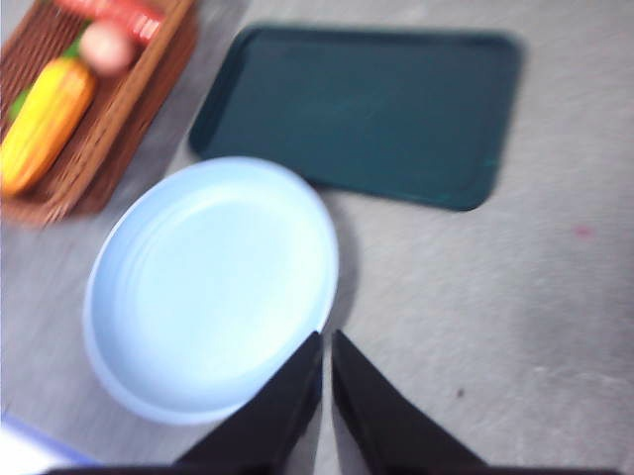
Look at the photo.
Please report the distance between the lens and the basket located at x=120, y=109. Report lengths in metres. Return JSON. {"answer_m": 0.364}
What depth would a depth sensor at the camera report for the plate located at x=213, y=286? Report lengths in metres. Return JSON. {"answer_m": 0.347}
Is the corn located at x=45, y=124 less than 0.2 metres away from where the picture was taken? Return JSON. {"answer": false}
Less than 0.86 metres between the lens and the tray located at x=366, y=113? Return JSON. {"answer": true}
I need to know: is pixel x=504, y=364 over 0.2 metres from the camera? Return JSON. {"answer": true}
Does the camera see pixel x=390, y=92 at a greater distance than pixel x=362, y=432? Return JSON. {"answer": true}
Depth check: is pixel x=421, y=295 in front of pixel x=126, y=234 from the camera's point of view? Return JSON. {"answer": true}
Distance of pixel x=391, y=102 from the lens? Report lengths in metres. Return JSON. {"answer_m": 0.369}
